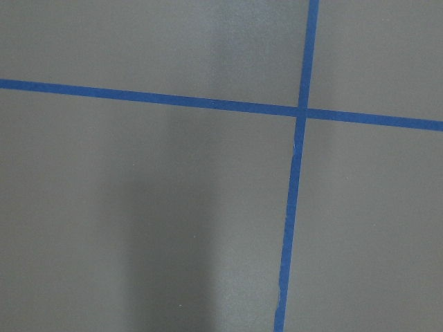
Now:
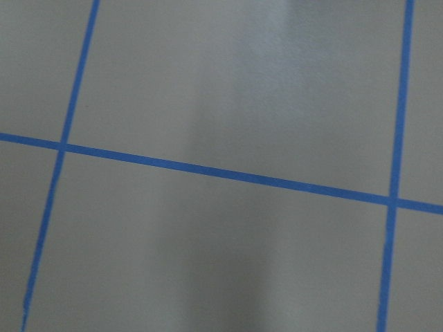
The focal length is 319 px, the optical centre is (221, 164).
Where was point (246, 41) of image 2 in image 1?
out of view
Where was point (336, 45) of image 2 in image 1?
out of view
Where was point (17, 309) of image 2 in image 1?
out of view
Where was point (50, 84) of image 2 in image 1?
out of view
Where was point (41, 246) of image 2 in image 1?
out of view
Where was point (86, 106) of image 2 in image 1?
out of view
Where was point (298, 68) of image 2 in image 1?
out of view
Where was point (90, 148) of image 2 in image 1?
out of view
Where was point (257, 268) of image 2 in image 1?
[142, 186]
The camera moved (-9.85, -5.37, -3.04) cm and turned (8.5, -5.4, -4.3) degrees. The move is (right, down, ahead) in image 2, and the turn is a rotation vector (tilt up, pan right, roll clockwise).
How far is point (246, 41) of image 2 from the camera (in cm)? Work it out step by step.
Same point in image 1: out of view, so can't triangulate
Depth by eye ≈ 41.3 cm
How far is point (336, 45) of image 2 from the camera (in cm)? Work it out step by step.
Same point in image 1: out of view, so can't triangulate
Depth by eye ≈ 39.9 cm
